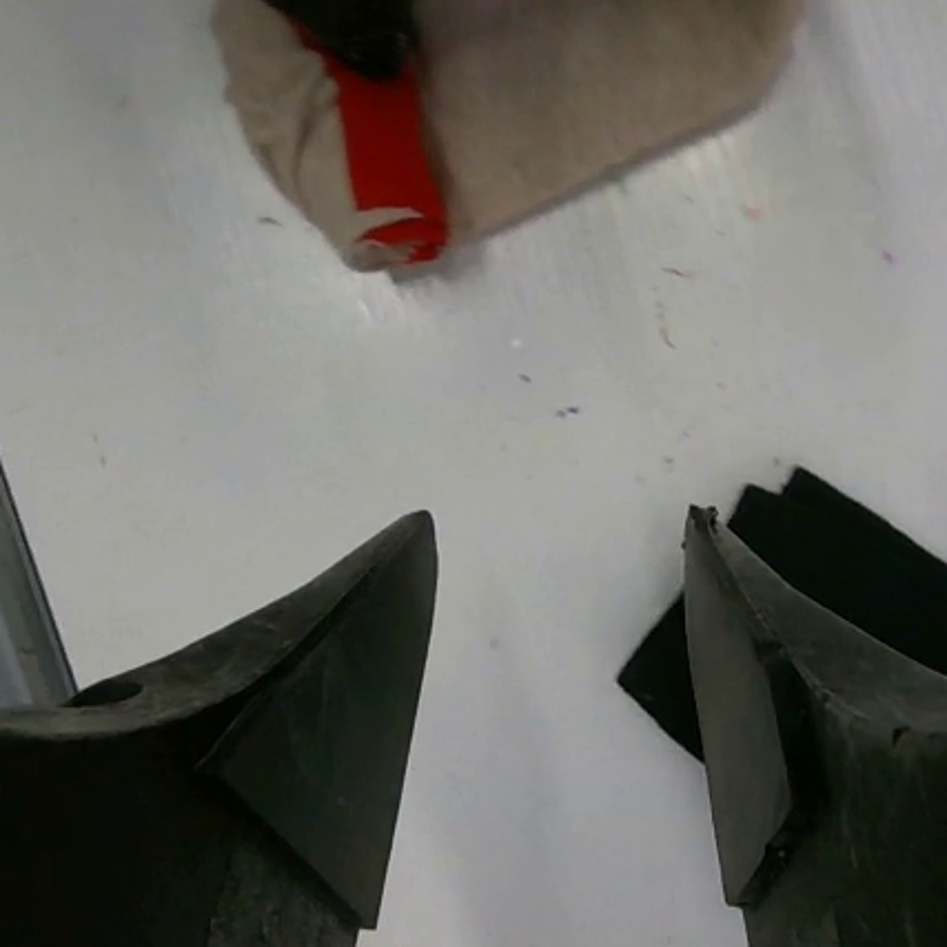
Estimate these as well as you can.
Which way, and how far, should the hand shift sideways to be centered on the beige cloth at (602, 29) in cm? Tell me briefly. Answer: Should be 0.8 cm to the right.
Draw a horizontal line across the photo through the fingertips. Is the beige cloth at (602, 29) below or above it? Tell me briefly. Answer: In the photo, the beige cloth at (602, 29) is above the fingertips.
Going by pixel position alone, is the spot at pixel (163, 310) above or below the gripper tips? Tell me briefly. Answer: The spot at pixel (163, 310) appears above the gripper tips in the photo.
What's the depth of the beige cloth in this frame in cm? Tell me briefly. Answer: Approximately 25.3 cm.
